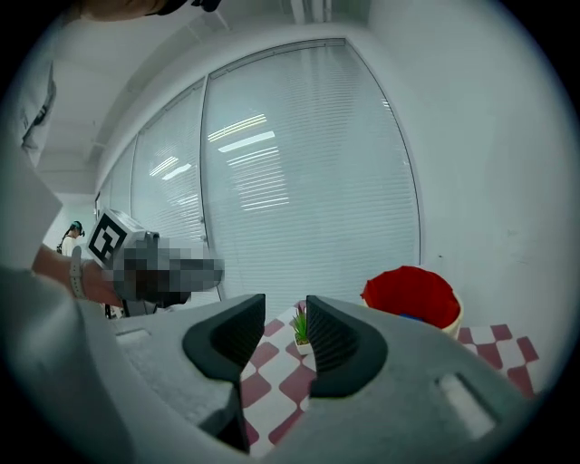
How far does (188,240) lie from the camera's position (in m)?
0.74

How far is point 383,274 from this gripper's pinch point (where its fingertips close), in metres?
0.27

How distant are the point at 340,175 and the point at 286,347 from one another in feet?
2.20

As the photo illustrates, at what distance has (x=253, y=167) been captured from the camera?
25.26 inches

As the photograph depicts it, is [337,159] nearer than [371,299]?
No

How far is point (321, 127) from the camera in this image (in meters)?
0.56

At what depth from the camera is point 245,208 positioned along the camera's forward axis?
2.190 feet

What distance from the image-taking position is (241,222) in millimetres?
677

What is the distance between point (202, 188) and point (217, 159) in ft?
0.64

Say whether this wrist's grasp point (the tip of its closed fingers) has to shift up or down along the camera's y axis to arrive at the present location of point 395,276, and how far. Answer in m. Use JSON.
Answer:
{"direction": "down", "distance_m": 0.050}

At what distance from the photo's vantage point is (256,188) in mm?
647

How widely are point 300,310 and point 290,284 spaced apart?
32.7 centimetres

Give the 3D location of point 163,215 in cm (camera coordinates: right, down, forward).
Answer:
(-90.4, -10.9, 78.4)

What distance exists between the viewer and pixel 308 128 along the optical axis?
22.49 inches

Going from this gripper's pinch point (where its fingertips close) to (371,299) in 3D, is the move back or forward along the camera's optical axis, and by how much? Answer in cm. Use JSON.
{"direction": "forward", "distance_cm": 12.0}

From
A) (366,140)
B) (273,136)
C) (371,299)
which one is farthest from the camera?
(273,136)

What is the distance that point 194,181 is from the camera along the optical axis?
27.84 inches

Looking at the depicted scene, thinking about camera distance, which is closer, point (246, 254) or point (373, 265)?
point (373, 265)

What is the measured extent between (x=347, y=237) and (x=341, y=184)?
0.786 ft

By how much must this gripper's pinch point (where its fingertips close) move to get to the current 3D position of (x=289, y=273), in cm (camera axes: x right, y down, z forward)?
(1.1, 15.5, 54.0)

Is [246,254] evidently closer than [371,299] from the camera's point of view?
No

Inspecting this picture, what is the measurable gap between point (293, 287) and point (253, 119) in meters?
0.92

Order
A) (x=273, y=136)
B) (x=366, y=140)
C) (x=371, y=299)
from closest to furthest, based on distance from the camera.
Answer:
(x=371, y=299) → (x=366, y=140) → (x=273, y=136)

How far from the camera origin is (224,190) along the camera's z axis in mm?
683

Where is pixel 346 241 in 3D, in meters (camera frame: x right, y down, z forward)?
(0.258, 0.050, 0.582)

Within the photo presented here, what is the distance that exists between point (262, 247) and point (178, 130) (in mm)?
1100

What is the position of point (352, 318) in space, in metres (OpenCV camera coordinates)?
(0.036, 0.050, 0.065)
